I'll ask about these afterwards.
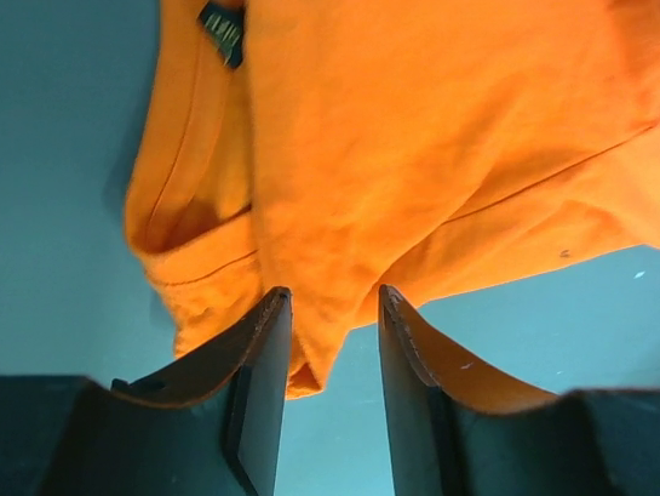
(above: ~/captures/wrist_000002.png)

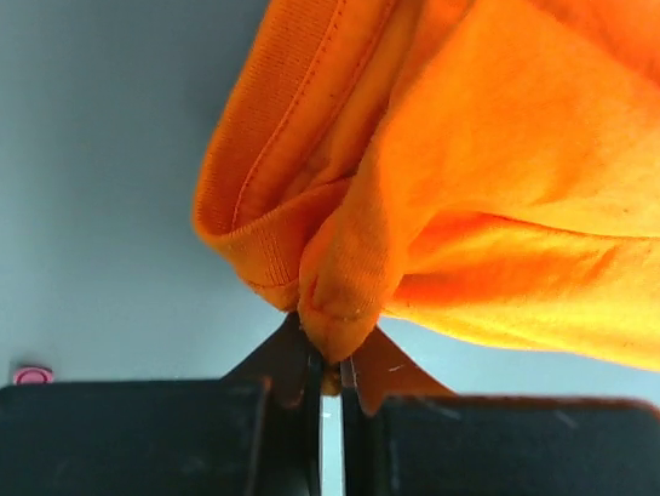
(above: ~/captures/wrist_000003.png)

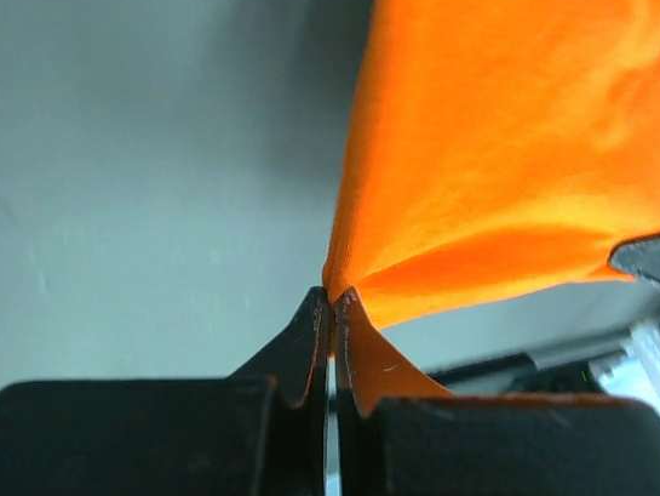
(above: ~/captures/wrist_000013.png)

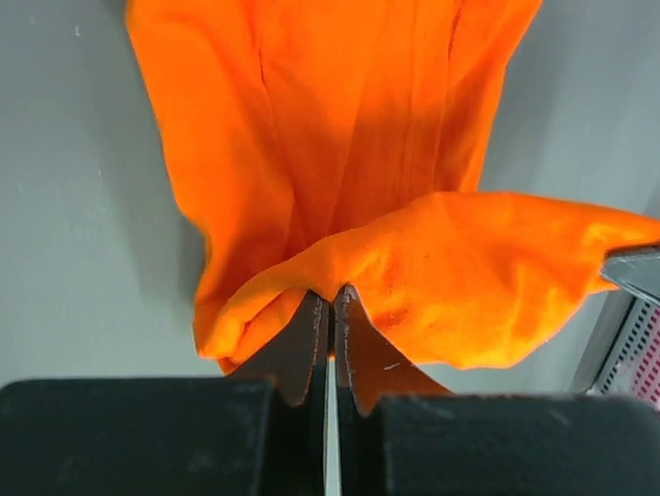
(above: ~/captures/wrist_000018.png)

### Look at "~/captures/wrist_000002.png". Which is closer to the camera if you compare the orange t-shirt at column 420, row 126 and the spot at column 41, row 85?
The closer one is the spot at column 41, row 85.

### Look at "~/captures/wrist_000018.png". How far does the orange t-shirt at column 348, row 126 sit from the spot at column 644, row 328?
It comes to 490 millimeters.

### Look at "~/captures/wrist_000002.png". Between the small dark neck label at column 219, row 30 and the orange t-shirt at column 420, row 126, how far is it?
Estimated: 80 millimeters.

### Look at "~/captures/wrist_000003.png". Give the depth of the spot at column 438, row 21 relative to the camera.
Looks like 91 millimeters.

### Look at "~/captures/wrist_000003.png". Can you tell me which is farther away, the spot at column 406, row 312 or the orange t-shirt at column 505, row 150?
The spot at column 406, row 312 sits farther back.

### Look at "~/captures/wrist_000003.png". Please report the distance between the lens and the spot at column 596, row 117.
Estimated at 103 millimeters.

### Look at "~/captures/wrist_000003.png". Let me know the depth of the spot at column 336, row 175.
110 millimeters or so.

